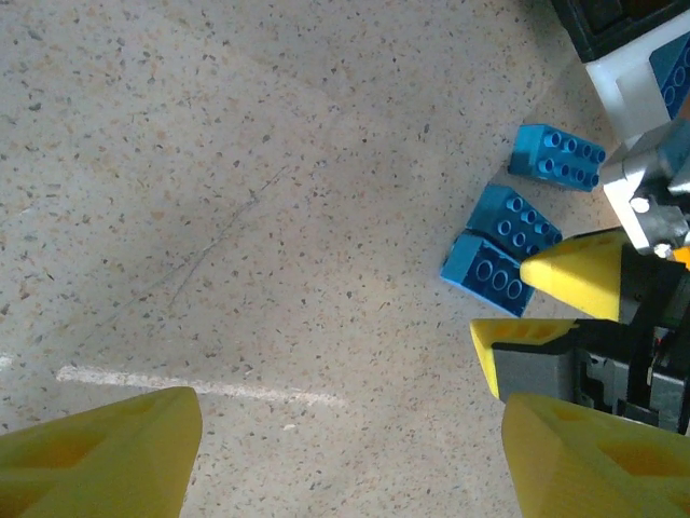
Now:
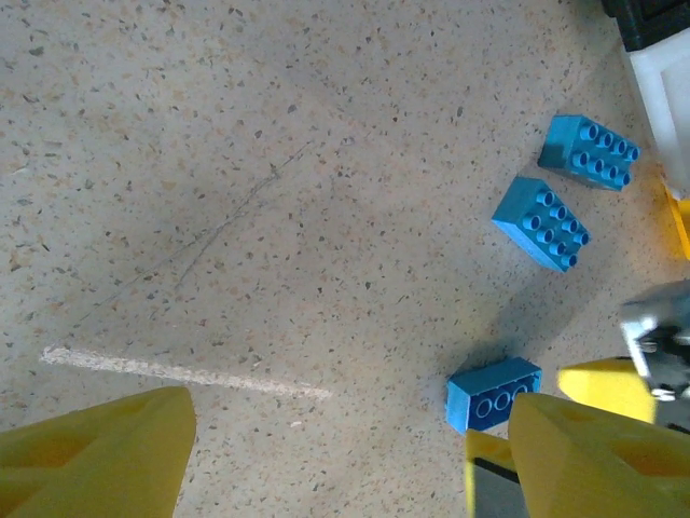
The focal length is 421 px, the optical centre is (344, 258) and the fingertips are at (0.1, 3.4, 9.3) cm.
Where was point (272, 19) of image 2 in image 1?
[242, 61]
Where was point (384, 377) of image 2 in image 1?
[371, 379]
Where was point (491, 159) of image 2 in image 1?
[460, 170]
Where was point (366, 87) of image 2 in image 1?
[334, 114]
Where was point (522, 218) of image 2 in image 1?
[494, 224]
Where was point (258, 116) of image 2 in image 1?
[235, 147]
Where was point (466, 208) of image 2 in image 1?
[440, 217]
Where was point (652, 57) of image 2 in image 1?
[606, 67]
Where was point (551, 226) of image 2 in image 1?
[522, 229]
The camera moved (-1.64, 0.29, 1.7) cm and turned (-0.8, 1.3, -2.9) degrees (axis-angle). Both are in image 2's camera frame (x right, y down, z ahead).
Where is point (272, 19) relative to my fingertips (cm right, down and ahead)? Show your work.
Same point in image 1: (242, 61)
Lens distortion: small
Corrected for the turn = (242, 61) rotated by (0.8, -1.3, 2.9) degrees = (242, 47)
Disparity in x = 242 − 272 = -30 px
Pixels from centre = 242 − 344 = -102 px
Depth = (focal length × move right − pixels from centre × move ahead) / disparity = (421 × (-1.64) − (-102) × 1.7) / (-30) = (-690.44 − (-173.4)) / (-30) = -517.04 / (-30) = 17.2 cm
Right of the camera = (x − centre x) × depth / focal length = (272 − 344) × 17.2 / 421 = -2.9 cm
Down from the camera = (y − centre y) × depth / focal length = (19 − 258) × 17.2 / 421 = -9.8 cm
Offset = (right, down, depth) − fingertips = (-2.9, -9.8, 17.2) − (0.1, 3.4, 9.3) = (-3.0, -13.2, 7.9) cm
Between the fingers? no
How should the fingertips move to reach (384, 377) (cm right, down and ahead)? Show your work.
Same point in image 1: (371, 379)
Lens distortion: small
Corrected for the turn = (371, 379) rotated by (0.8, -1.3, 2.9) degrees = (355, 374)
Disparity in x = 355 − 384 = -29 px
Pixels from centre = 355 − 344 = 11 px
Depth = (focal length × move right − pixels from centre × move ahead) / disparity = (421 × (-1.64) − 11 × 1.7) / (-29) = (-690.44 − 18.7) / (-29) = -709.14 / (-29) = 24.5 cm
Right of the camera = (x − centre x) × depth / focal length = (384 − 344) × 24.5 / 421 = 2.3 cm
Down from the camera = (y − centre y) × depth / focal length = (377 − 258) × 24.5 / 421 = 6.9 cm
Offset = (right, down, depth) − fingertips = (2.3, 6.9, 24.5) − (0.1, 3.4, 9.3) = (2.2, 3.5, 15.2) cm
Between the fingers? no
